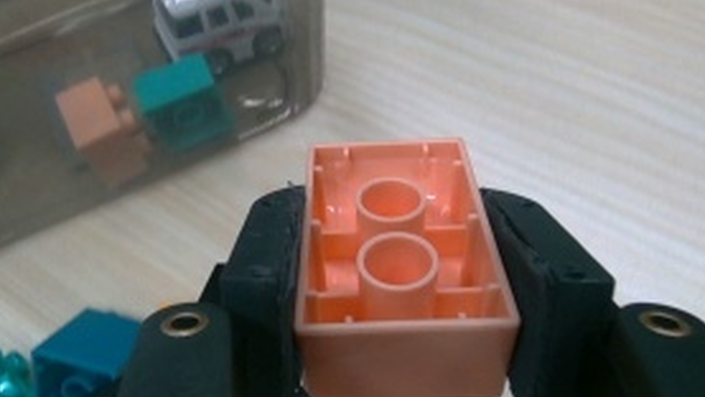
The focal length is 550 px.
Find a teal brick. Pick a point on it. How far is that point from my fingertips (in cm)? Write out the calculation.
Where the fingertips would meet: pixel (388, 238), depth ≈ 11.2 cm
Teal brick: pixel (184, 103), depth ≈ 21.0 cm
Ahead = object depth - fingertip depth = 21.0 - 11.2 = 9.8 cm
Right of the fingertips ≈ -6.9 cm
Down from the fingertips ≈ -4.4 cm
Straight-line distance = sqrt(ahead^2 + right^2 + down^2) = sqrt(9.8^2 + (-6.9)^2 + (-4.4)^2) = 12.8 cm
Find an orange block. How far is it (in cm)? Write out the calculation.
Pixel: (100, 125)
Opposite edges: (66, 124), (121, 97)
Size in the image = sqrt((121 - 66)^2 + (124 - 97)^2) = 61 px
Real size ≈ 2.1 cm
Distance from the camera = focal length * real size / size in the image = 550 * 2.1 / 61 = 18.9 cm
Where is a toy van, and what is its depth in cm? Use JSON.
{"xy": [217, 6], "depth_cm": 17.7}
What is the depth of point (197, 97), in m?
0.210
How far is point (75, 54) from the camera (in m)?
0.164
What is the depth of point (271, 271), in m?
0.076
